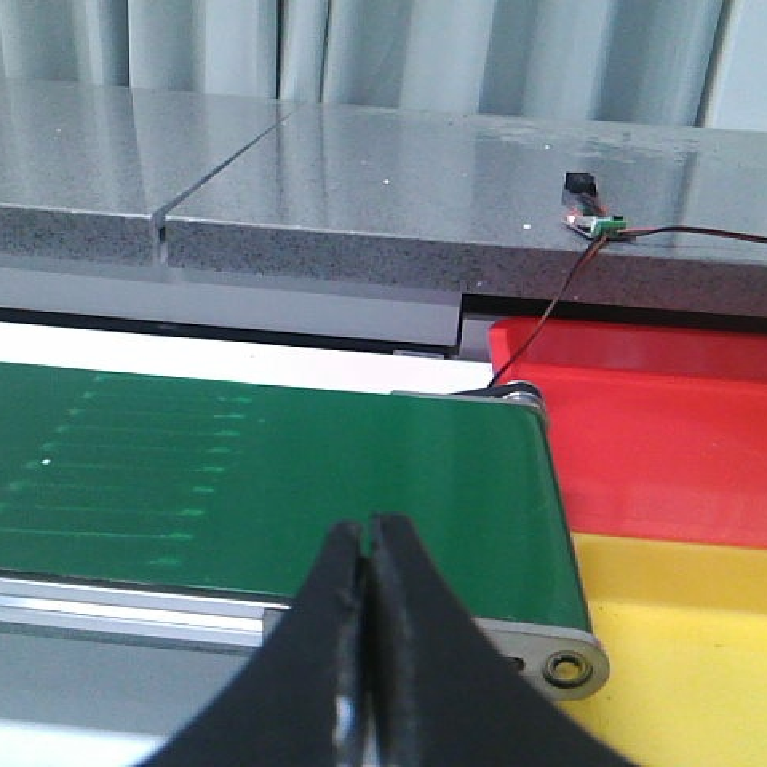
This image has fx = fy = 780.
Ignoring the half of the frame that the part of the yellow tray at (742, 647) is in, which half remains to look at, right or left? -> left
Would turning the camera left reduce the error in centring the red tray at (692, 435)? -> no
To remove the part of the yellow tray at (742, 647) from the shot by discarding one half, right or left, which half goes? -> right
